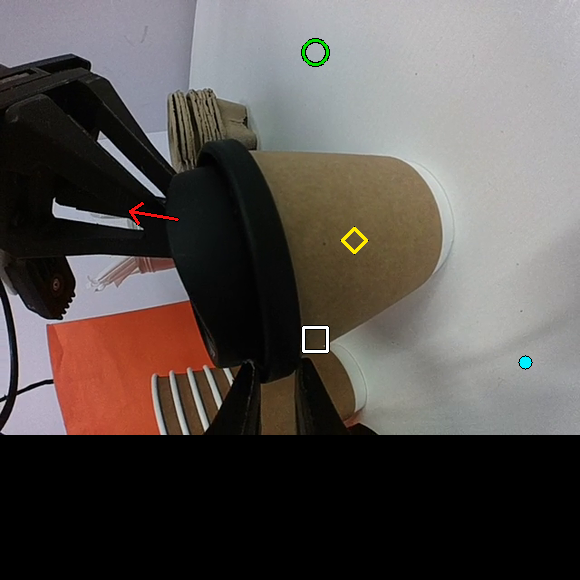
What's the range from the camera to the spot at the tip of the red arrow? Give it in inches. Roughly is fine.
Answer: 4 inches.
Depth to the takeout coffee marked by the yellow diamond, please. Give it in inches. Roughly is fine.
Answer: 4 inches.
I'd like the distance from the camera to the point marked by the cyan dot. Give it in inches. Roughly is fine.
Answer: 3 inches.
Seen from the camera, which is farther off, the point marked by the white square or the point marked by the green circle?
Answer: The point marked by the green circle.
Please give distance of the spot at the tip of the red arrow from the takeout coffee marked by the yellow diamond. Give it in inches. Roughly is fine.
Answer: 3 inches.
